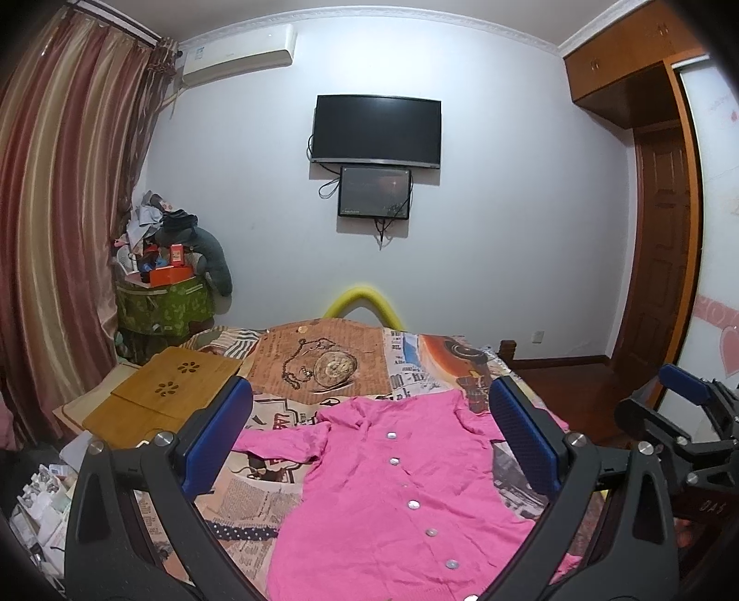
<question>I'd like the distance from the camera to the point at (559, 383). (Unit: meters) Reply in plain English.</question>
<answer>The depth is 1.61m.</answer>
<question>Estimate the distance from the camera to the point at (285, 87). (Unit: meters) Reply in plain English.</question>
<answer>1.37m.</answer>
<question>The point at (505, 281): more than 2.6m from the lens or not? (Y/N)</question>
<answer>N.</answer>
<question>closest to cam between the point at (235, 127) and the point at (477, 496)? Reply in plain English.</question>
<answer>The point at (477, 496) is in front.</answer>
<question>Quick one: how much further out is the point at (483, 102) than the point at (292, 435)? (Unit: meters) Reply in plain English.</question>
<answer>Close to 0.92m.</answer>
